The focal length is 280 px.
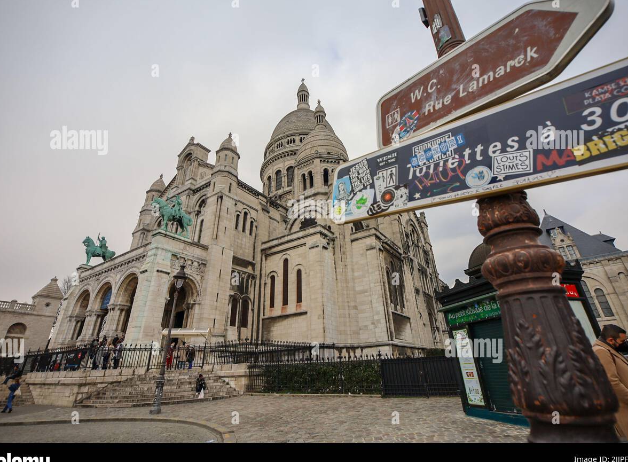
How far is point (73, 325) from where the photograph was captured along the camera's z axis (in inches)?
846

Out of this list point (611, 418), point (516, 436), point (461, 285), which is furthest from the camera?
point (461, 285)

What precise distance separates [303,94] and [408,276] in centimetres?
3587

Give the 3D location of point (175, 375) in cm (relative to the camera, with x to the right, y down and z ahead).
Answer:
(-624, 654, 1271)

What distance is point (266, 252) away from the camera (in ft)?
78.0

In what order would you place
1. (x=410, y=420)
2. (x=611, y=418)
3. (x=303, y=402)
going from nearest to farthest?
(x=611, y=418)
(x=410, y=420)
(x=303, y=402)

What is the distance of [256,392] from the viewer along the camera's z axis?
13.1 metres

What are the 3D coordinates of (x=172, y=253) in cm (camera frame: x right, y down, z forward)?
(-885, 144, 1767)

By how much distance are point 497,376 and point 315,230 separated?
15403 millimetres

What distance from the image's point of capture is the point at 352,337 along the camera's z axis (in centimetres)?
1871

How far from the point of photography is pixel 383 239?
22.4m

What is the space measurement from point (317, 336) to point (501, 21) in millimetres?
17351

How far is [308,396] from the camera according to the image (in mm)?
11752

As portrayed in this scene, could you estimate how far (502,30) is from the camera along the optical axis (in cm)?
219

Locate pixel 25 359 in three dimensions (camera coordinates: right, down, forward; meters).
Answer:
(-15.51, 6.92, 15.18)

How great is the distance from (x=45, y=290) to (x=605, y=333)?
46648 mm

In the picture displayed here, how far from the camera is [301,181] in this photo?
2818 cm

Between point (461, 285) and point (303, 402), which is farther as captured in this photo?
point (303, 402)

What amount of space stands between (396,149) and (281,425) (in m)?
6.60

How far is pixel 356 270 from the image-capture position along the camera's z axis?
2061 cm

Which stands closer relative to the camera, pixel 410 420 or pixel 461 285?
pixel 410 420

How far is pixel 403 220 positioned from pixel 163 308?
2352 centimetres

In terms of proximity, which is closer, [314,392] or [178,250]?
[314,392]
